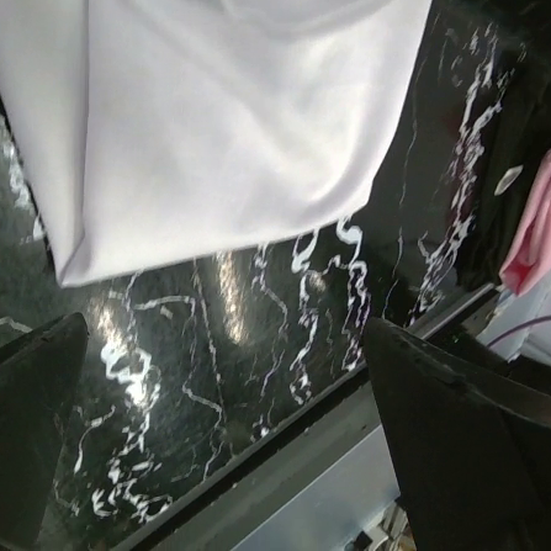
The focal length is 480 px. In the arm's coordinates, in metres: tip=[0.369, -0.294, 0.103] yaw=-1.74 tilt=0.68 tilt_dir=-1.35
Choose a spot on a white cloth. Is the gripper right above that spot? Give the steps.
White cloth: pixel (204, 106)
Spot straight below the gripper: (126, 228)
Offset right in the picture ≈ 0.040 m
Offset up in the picture ≈ 0.041 m
Picture right, in the arm's axes = (cos(yaw), sin(yaw)) = (cos(-1.74), sin(-1.74)) = (-0.168, -0.986)
Picture up, in the arm's axes = (-sin(yaw), cos(yaw)) = (0.986, -0.168)
Move = offset right × picture right + offset up × picture up = 0.040 × (-0.168, -0.986) + 0.041 × (0.986, -0.168) = (0.034, -0.046) m
Target = tip + move = (0.369, -0.294) + (0.034, -0.046) = (0.403, -0.340) m
Length of the move = √(0.034² + (-0.046)²) = 0.057 m
Lined up (within 0.02 m)? 0.057 ≥ 0.02, so no
